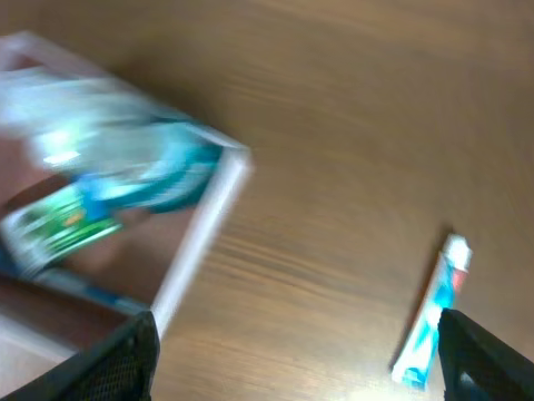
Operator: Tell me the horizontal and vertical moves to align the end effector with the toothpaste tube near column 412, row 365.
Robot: right 11.7 cm, down 21.8 cm
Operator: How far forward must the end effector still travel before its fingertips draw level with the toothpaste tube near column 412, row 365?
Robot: 17.6 cm
